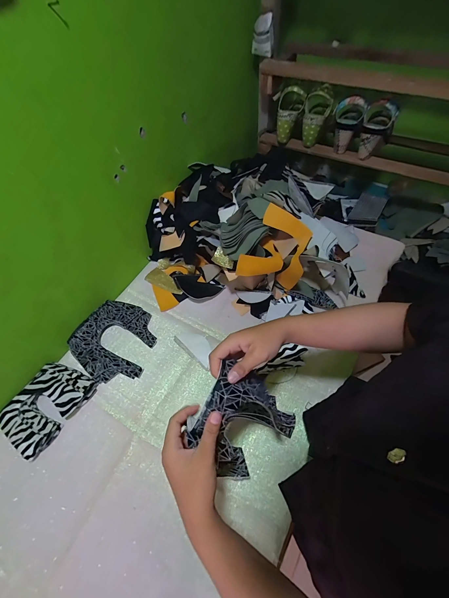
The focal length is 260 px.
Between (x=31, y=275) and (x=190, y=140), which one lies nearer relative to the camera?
(x=31, y=275)

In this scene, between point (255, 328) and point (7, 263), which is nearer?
point (255, 328)

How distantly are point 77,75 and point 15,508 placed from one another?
2.545ft

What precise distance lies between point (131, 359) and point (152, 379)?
0.074 metres

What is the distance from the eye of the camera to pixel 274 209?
1.928ft

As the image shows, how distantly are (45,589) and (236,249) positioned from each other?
693mm

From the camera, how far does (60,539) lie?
466 mm

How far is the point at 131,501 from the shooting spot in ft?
1.608

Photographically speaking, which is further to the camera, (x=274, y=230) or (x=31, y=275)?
(x=274, y=230)

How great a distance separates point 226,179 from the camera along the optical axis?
2.265 ft

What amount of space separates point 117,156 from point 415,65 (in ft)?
2.614

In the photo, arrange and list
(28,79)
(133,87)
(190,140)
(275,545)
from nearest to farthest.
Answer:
(28,79) < (275,545) < (133,87) < (190,140)

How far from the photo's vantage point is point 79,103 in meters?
0.446

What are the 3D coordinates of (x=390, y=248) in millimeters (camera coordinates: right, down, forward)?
(475, -146, 749)

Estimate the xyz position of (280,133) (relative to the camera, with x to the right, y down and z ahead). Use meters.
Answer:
(0.180, -0.535, 0.847)

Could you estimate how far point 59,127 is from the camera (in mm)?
433

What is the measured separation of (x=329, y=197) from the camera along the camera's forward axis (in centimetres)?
100.8

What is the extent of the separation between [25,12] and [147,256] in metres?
0.497

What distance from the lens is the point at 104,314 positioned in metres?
0.671

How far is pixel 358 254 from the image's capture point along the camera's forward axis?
739 mm

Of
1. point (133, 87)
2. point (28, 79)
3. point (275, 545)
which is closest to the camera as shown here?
point (28, 79)

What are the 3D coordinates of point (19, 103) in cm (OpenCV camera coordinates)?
(-29.6, -28.2, 37.8)

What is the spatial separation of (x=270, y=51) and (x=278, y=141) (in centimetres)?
22.6
